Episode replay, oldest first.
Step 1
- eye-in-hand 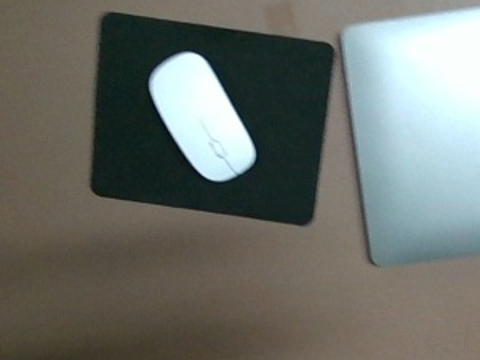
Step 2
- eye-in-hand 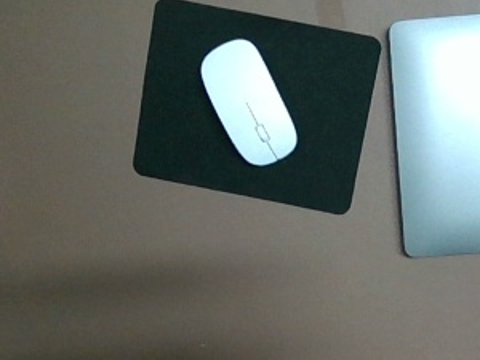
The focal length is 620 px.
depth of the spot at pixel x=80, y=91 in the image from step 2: 0.613 m.
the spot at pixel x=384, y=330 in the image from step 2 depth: 0.566 m.
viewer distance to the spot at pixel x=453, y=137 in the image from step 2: 0.536 m.
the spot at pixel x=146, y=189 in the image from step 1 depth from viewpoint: 0.587 m.
